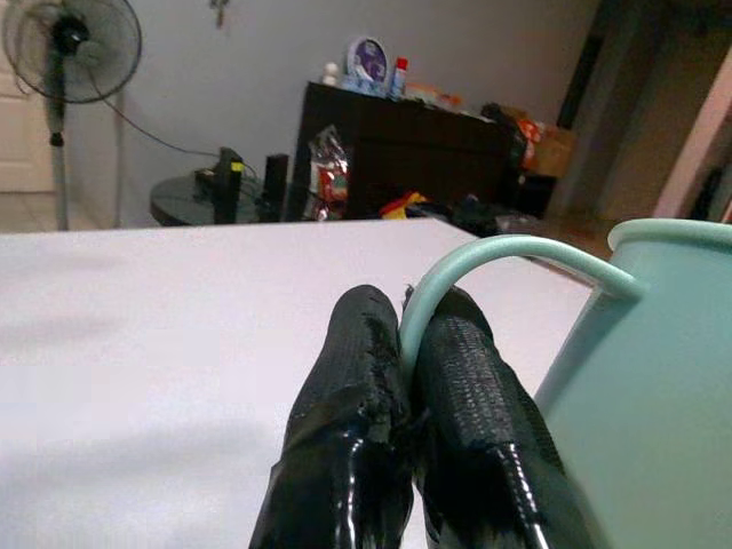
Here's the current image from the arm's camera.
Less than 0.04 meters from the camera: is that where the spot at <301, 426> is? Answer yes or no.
No.
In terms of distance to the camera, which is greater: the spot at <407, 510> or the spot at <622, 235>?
The spot at <622, 235>.
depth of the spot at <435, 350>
0.069 meters.
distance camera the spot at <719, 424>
0.080 meters.
